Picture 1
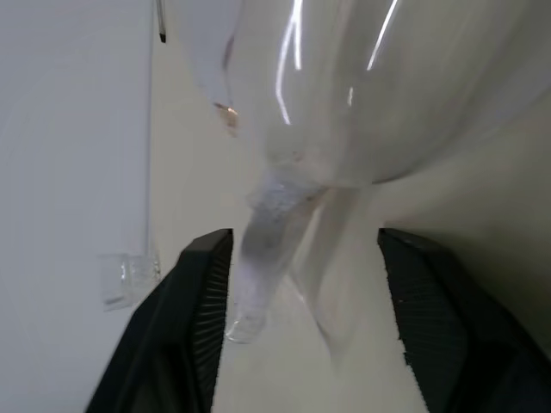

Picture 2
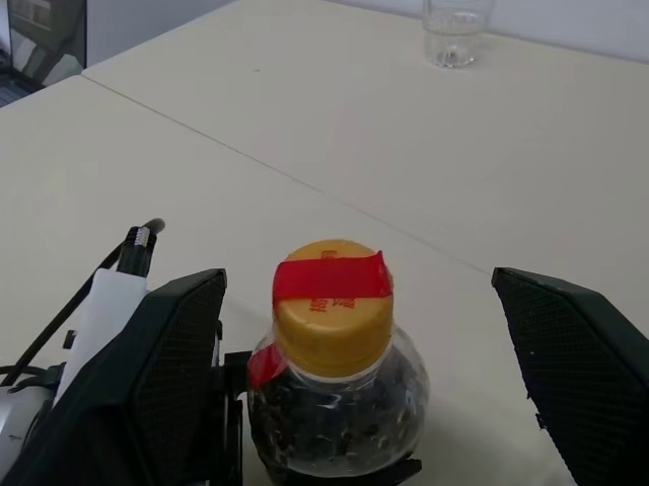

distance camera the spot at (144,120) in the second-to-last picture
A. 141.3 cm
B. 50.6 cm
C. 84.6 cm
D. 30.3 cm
B
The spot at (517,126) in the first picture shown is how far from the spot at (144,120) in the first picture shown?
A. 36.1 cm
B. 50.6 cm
B
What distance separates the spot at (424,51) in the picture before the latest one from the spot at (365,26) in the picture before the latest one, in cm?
2.5 cm
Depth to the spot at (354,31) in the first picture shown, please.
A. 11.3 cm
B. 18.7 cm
A
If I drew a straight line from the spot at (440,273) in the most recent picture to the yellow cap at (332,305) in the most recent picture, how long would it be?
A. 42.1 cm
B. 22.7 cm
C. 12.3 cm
B
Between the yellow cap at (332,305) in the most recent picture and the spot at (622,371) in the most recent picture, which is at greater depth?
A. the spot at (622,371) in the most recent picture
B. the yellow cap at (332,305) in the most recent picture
B
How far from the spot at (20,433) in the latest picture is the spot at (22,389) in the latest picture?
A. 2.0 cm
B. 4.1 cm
A
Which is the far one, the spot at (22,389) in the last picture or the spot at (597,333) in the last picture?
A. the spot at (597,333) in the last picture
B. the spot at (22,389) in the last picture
B
